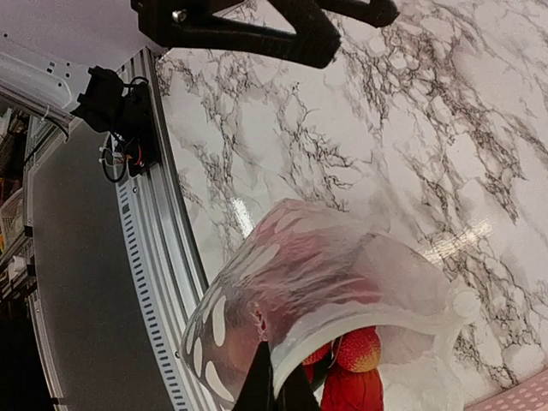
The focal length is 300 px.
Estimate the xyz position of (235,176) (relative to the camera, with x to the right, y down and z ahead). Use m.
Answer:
(-0.043, -0.036, 0.401)

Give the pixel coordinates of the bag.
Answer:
(291, 265)

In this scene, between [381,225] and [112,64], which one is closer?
[381,225]

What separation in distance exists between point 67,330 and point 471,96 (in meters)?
0.816

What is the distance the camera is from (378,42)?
0.363 metres

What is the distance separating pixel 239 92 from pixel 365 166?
0.736ft

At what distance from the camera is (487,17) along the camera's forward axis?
0.987ft

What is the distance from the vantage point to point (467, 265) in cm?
26.8

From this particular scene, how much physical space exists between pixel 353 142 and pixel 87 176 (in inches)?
20.45

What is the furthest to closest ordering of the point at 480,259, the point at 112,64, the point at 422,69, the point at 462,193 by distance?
the point at 112,64
the point at 422,69
the point at 462,193
the point at 480,259

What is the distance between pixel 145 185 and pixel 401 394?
476 millimetres

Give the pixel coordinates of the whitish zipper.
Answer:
[370,320]

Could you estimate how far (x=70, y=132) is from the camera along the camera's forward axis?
619mm

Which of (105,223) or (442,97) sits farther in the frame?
(105,223)

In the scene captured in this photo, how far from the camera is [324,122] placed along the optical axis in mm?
368

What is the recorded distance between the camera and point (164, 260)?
41.8 centimetres

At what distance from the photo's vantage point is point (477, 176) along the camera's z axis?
0.281 m

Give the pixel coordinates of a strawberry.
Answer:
(358, 349)

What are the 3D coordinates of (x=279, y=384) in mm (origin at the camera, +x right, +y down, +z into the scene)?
(3, 47, 67)

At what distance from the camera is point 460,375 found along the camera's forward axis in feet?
0.794
